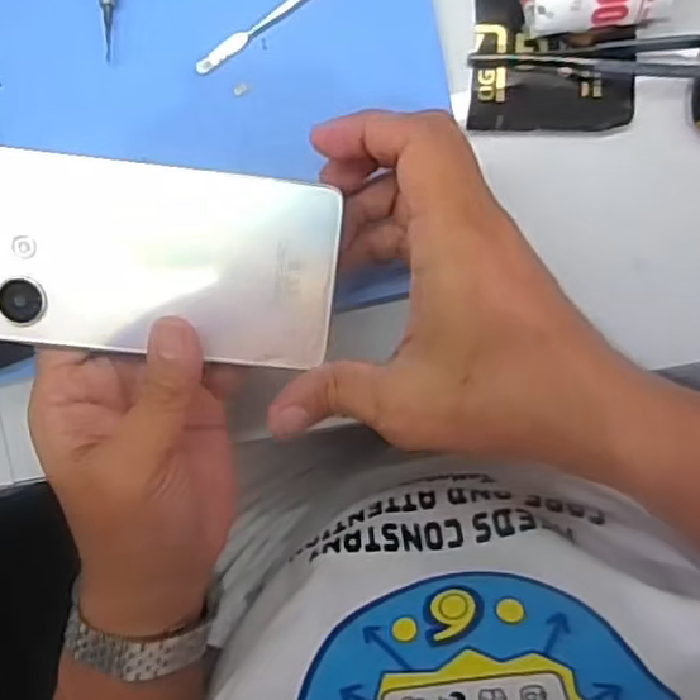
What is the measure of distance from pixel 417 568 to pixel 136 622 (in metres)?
0.131

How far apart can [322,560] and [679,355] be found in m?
0.197

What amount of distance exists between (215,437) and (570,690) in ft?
0.583

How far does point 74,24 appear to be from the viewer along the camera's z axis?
390mm

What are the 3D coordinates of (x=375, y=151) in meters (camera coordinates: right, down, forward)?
(0.008, -0.074, 0.311)

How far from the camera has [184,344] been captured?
0.317 metres

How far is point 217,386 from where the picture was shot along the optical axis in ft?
1.124

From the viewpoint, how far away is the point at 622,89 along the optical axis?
1.288 feet

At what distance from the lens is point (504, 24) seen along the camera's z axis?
398 mm

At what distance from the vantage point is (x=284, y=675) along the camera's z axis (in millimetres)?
343

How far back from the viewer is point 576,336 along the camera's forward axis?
0.305 m

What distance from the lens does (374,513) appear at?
1.357ft

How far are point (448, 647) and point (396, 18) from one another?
0.285 meters

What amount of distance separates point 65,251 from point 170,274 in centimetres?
4.2

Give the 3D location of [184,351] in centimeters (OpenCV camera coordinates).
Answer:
(-6.6, 0.1, 31.8)

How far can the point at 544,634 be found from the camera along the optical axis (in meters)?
0.348

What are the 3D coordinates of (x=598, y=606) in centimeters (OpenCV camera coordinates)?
(10.5, 11.1, 35.5)
